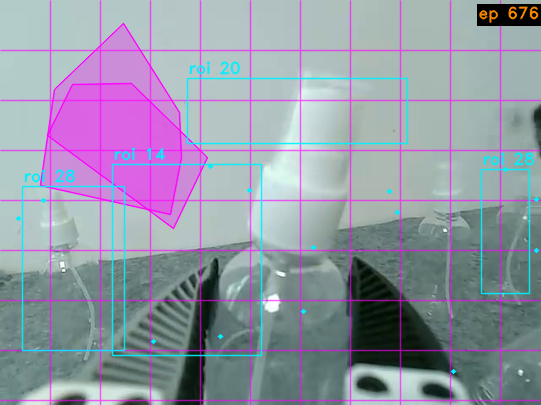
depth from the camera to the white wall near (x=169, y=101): Roughly 38.0 centimetres.
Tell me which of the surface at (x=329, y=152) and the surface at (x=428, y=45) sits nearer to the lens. The surface at (x=329, y=152) is in front.
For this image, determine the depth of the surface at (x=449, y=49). Approximately 40.5 centimetres.
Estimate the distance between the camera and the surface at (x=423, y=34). About 39.2 centimetres from the camera.
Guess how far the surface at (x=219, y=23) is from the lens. It's about 35.3 centimetres away.
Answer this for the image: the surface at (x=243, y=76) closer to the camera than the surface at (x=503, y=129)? yes
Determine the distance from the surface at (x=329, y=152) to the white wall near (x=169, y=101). roughly 32.6 centimetres
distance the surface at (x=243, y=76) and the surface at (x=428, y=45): approx 19.6 centimetres
